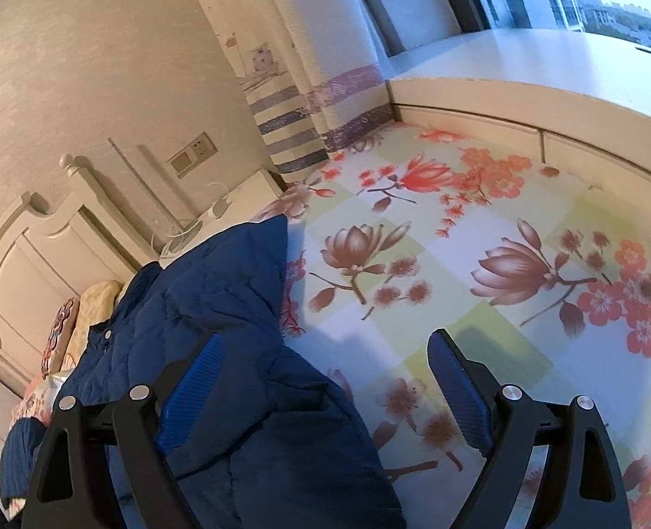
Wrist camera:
pixel of the bed: column 487, row 250
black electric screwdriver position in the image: Not in this picture
pixel column 435, row 409 depth from viewpoint: 0.113 m
